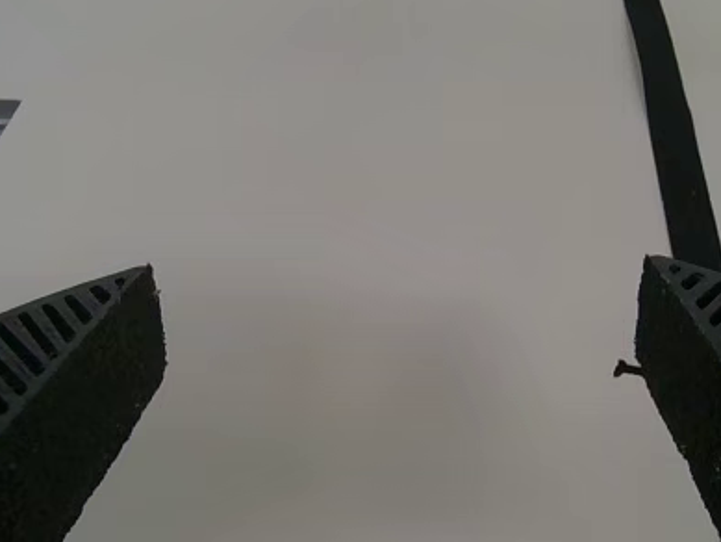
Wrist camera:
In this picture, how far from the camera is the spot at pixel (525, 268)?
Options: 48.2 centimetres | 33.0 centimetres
33.0 centimetres
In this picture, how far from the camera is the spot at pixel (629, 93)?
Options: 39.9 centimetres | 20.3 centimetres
39.9 centimetres
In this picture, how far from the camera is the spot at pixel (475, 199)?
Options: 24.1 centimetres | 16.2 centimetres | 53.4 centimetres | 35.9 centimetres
35.9 centimetres
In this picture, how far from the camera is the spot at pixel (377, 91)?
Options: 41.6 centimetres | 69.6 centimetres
41.6 centimetres
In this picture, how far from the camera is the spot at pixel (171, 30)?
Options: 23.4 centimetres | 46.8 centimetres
46.8 centimetres
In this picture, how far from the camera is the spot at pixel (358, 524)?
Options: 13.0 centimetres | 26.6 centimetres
26.6 centimetres
